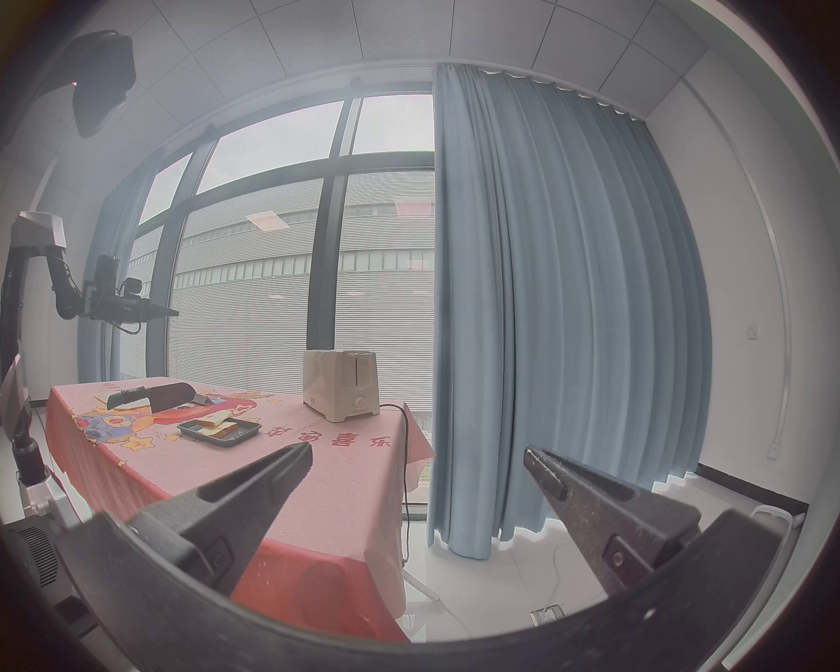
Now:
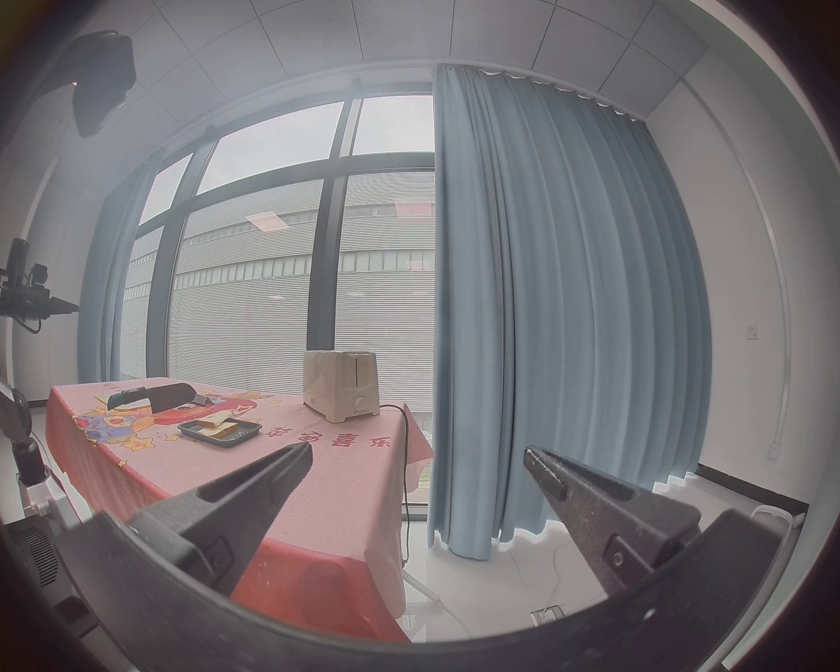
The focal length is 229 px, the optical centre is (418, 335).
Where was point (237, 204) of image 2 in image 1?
[237, 203]
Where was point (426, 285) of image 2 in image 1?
[426, 285]
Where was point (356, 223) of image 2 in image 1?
[356, 223]
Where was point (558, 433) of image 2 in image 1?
[558, 433]
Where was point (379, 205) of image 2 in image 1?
[378, 205]
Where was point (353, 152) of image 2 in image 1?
[353, 152]
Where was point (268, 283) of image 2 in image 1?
[267, 284]
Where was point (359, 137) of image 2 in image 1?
[359, 136]
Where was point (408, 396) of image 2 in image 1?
[408, 395]
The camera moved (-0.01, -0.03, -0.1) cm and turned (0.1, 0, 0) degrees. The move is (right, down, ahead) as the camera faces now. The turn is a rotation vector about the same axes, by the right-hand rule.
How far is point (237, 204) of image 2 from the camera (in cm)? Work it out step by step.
Same point in image 1: (237, 203)
Lens distortion: too large to triangulate
Depth ≈ 116.7 cm
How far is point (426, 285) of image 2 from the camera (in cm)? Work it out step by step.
Same point in image 1: (426, 285)
Lens distortion: small
Corrected for the turn = (426, 285) rotated by (-0.1, 0, 0) degrees = (426, 285)
Shift in x = 426 − 426 = 0 px, too small to triangulate
Depth ≈ 107.6 cm
